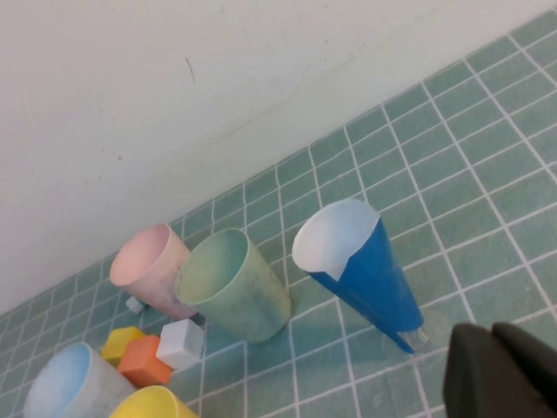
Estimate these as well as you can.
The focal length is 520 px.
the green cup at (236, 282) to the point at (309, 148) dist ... 28.0 cm
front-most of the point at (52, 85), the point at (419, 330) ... the point at (419, 330)
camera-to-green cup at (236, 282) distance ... 42.0 cm
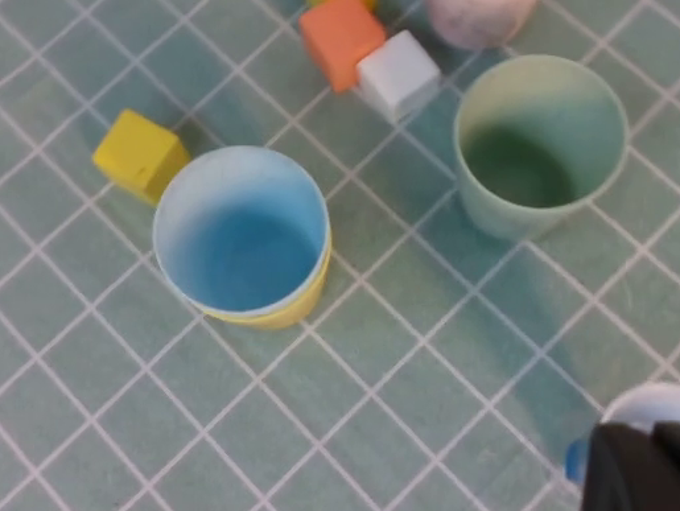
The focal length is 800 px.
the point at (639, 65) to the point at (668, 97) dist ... 2.6 cm
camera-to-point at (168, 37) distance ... 50.8 cm
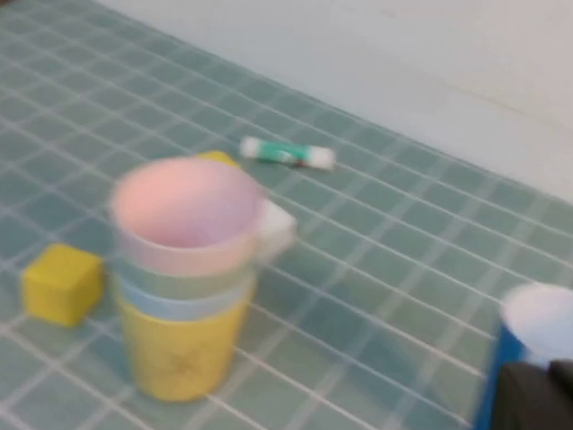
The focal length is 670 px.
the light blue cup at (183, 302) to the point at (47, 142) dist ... 31.6 cm
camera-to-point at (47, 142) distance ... 59.3 cm
